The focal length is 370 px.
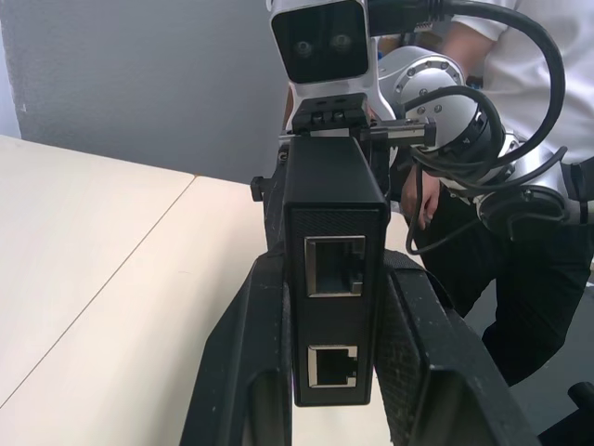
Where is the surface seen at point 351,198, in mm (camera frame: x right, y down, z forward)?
(10, -5, 76)

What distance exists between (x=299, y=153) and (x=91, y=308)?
0.347m

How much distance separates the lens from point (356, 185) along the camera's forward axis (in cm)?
8.2

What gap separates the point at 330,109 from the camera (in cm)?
17.5

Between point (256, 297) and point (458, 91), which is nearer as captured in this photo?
point (256, 297)

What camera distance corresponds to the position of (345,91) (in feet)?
0.584

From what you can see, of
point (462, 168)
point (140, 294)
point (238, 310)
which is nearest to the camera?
point (238, 310)

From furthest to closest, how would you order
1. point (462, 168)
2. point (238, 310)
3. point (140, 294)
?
point (140, 294) → point (462, 168) → point (238, 310)

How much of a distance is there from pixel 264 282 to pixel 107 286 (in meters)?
0.376

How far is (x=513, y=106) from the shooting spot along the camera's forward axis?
0.714m

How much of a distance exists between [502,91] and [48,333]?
829 mm

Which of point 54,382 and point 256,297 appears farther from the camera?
point 54,382

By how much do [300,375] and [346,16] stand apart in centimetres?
13.5

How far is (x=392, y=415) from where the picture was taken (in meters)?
0.073

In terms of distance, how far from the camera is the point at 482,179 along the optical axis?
0.952ft

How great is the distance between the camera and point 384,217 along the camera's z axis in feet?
0.244

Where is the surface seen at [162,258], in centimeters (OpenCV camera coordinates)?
(-17.5, 4.6, 44.8)

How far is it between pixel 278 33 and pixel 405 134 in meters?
0.071

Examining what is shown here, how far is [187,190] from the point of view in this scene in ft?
2.017

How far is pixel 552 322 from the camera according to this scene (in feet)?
2.801

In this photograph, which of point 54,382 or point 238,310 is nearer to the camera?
point 238,310

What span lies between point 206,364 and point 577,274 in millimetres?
983

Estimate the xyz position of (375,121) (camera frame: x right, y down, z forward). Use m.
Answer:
(0.035, -0.049, 0.179)
